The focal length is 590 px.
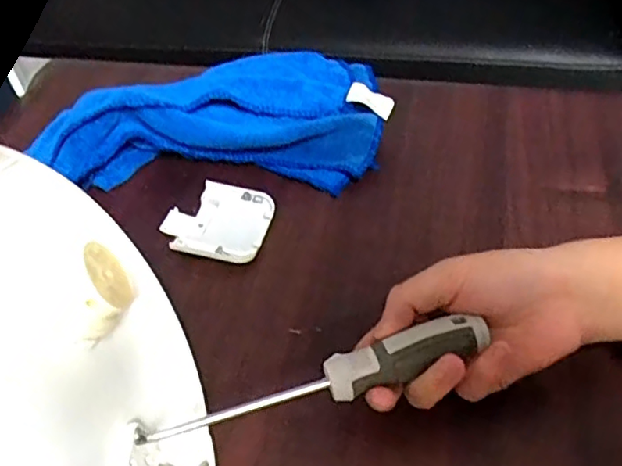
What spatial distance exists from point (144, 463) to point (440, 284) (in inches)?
6.84

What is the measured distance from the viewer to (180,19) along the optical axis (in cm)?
193.1

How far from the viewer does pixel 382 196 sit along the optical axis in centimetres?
46.9

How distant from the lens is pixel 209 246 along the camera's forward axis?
0.421 metres

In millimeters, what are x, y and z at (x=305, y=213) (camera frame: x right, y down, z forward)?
(-4, -15, 454)

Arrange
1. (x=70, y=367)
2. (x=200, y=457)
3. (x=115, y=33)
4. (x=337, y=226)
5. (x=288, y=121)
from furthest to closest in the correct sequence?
1. (x=115, y=33)
2. (x=288, y=121)
3. (x=337, y=226)
4. (x=200, y=457)
5. (x=70, y=367)

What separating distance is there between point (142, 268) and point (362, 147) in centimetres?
21.0

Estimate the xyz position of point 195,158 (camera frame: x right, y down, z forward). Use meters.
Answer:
(-0.099, -0.064, 0.509)

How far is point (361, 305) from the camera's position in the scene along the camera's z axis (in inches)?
15.58

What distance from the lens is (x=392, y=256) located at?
424 millimetres

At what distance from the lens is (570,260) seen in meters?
0.313

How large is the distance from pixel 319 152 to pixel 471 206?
13.0cm

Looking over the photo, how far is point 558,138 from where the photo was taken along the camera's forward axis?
0.498 meters

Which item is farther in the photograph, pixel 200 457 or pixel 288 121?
pixel 288 121

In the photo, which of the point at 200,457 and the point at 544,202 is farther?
the point at 544,202

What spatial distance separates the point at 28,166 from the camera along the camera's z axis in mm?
292

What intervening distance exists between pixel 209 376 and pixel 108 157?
0.222 metres

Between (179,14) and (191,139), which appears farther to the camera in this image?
(179,14)

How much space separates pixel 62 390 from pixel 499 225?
1.024 feet

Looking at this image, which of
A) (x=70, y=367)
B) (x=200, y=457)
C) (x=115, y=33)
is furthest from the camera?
(x=115, y=33)

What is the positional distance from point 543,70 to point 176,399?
119.8 centimetres

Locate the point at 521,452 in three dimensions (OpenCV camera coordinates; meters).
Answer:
(0.112, 0.116, 0.314)

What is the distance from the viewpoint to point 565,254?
315 millimetres
